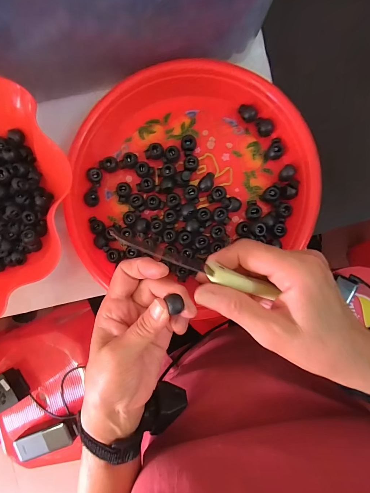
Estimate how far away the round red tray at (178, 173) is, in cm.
27.5
